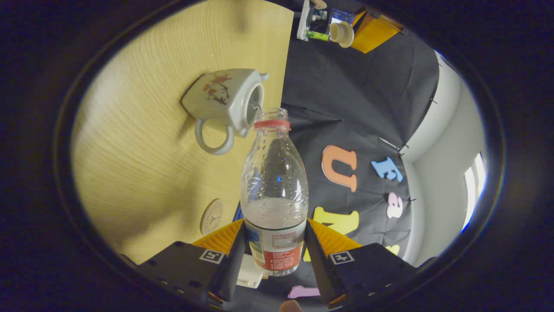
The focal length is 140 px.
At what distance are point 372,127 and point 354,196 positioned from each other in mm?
816

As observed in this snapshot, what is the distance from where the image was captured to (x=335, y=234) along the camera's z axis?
96mm

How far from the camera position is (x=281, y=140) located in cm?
11.0

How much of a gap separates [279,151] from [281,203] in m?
0.04

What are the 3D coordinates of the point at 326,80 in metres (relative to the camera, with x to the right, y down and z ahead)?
(0.368, -0.673, 0.849)

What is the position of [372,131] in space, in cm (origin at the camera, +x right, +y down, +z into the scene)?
(94.7, -31.6, 113.4)

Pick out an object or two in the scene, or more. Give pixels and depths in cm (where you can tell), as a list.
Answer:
- water bottle (274, 190)
- open teapot (223, 102): 9.5 cm

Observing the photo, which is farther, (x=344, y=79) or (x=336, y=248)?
(x=344, y=79)

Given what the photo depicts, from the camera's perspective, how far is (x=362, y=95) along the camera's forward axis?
877 mm

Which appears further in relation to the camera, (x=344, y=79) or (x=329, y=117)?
(x=329, y=117)

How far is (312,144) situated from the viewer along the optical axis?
36.37 inches

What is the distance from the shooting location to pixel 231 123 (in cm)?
10.6

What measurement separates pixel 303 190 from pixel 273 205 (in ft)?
0.09

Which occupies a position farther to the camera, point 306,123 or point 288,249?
point 306,123

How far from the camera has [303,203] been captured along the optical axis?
10.8cm

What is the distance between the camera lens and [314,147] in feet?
3.00

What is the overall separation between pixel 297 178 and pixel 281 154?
0.02 meters

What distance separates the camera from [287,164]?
0.10 meters
